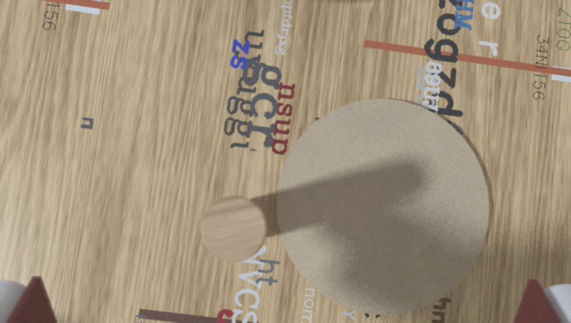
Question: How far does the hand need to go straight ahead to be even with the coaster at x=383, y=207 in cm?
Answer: around 9.3 cm

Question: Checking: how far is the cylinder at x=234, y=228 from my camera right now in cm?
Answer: around 13.3 cm

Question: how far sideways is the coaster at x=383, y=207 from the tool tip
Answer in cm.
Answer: 4.1 cm right

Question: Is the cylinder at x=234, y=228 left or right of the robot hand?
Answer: left

